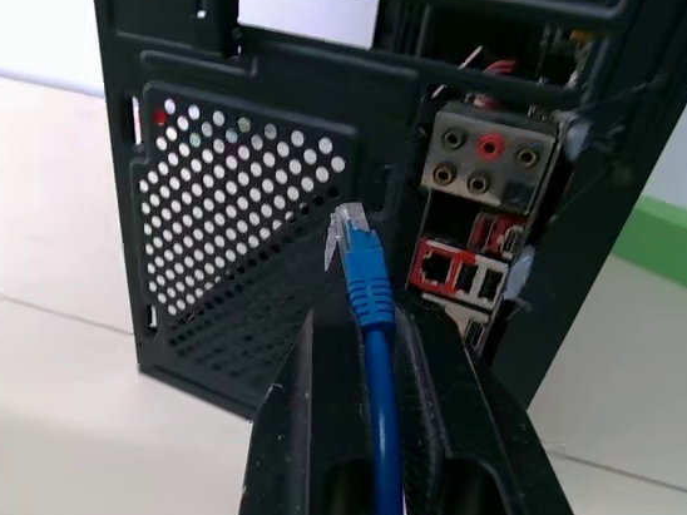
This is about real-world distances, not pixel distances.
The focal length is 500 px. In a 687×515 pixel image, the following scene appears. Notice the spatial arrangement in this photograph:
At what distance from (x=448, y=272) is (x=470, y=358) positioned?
0.115 m

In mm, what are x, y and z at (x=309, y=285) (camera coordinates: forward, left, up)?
(203, 14, -11)

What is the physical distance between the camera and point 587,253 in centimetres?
16.2

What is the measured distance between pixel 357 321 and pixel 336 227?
4.2cm

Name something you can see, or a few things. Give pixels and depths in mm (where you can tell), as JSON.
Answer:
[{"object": "red-framed port", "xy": [439, 267], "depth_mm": 183}, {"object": "blue ethernet cable", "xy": [371, 376]}]

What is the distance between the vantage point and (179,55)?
17.4 centimetres

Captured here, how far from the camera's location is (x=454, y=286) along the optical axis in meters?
0.184

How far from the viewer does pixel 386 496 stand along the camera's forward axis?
0.064 m

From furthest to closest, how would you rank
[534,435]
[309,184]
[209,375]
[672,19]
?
[209,375]
[309,184]
[672,19]
[534,435]

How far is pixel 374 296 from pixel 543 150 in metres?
0.096

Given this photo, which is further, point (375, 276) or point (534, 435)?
point (375, 276)

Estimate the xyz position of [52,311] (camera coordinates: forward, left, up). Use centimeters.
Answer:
(30.1, 18.4, -3.4)

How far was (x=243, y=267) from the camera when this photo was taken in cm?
21.2

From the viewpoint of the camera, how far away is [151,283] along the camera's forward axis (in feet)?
0.771

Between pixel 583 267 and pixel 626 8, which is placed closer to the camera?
pixel 626 8

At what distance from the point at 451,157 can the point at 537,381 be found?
0.311 ft

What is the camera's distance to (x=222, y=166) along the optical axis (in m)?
0.188

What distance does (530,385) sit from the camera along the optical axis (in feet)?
0.633
